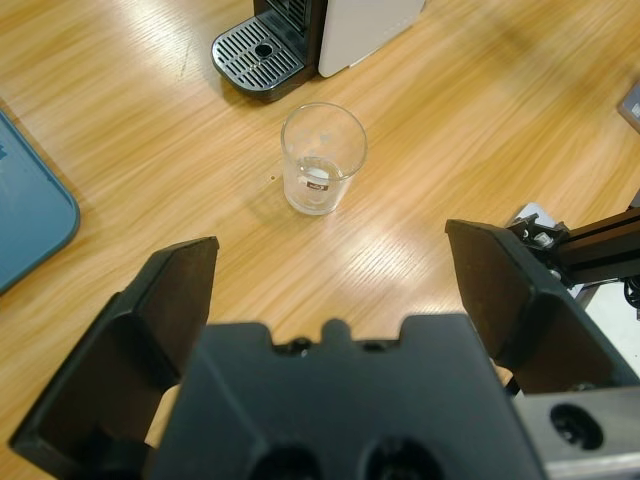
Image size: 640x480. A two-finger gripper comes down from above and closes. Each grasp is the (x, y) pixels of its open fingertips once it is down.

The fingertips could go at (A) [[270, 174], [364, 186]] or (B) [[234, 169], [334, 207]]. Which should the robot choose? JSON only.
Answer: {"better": "A", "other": "slips"}

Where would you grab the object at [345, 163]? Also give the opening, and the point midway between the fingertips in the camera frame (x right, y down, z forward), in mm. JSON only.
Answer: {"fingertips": [[273, 137], [369, 170]], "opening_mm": 90, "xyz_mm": [-4, -94, 266]}

